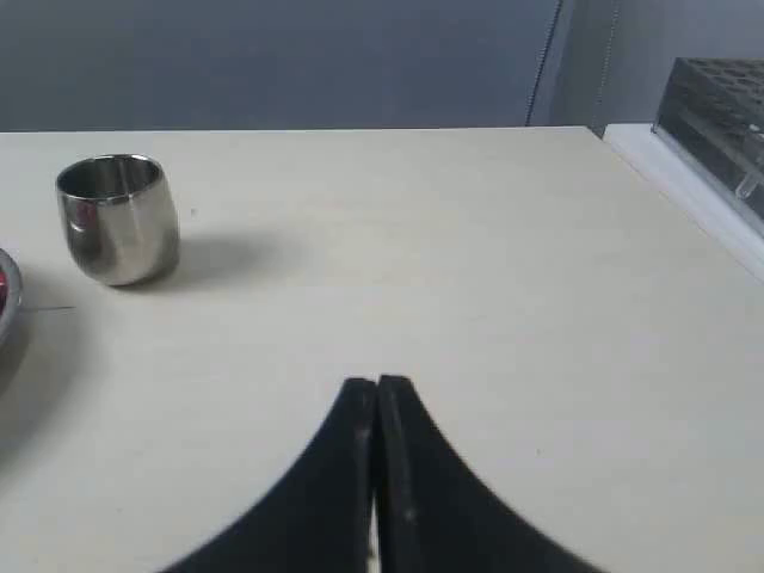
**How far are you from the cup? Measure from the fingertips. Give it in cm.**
31.8

